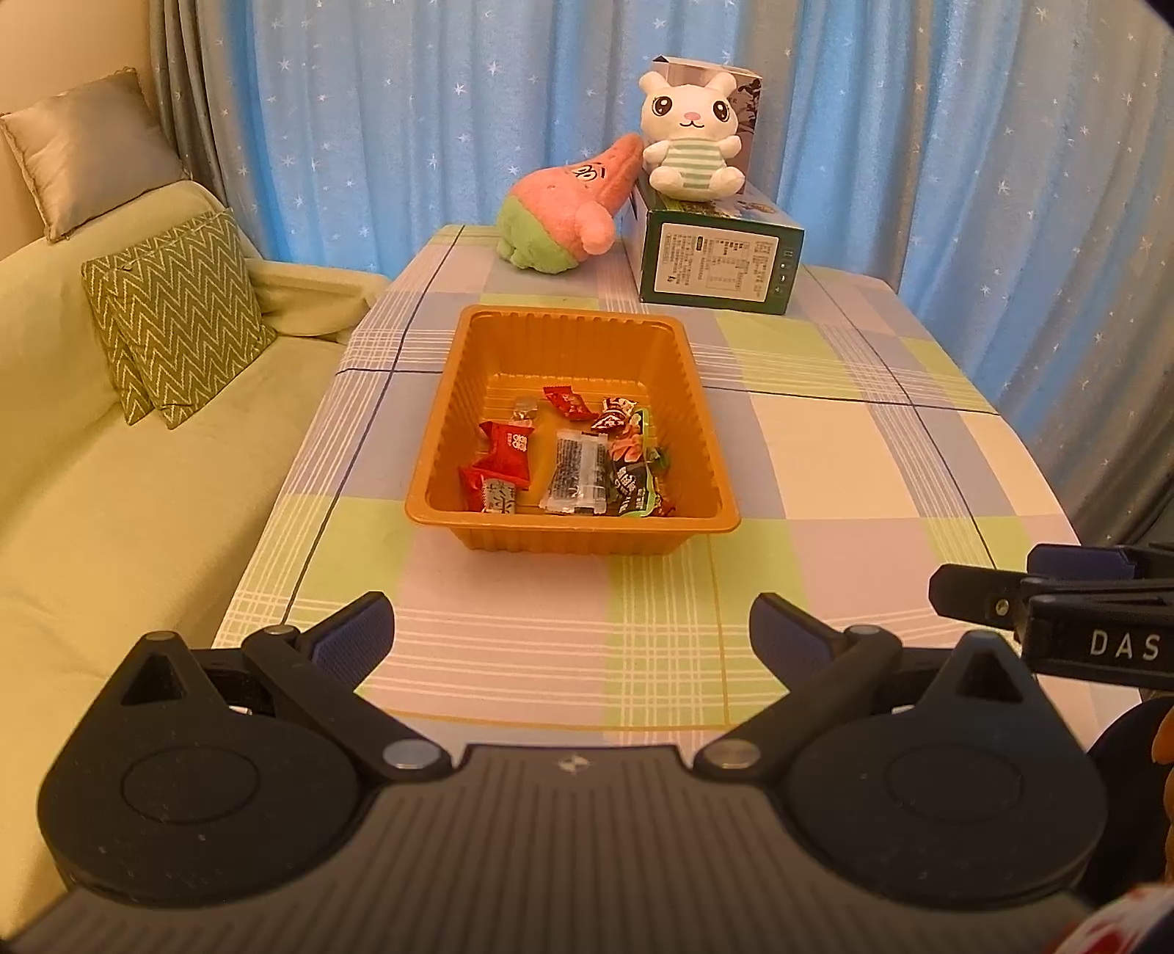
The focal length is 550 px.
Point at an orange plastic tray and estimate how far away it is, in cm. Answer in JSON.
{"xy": [507, 352], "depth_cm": 53.3}
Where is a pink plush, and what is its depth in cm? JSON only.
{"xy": [556, 220], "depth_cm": 65.7}
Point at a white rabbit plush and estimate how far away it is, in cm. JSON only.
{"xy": [690, 124], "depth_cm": 56.1}
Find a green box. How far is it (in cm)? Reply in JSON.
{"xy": [727, 253], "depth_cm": 62.9}
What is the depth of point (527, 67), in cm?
79.6
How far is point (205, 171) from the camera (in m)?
1.068
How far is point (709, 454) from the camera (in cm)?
38.7
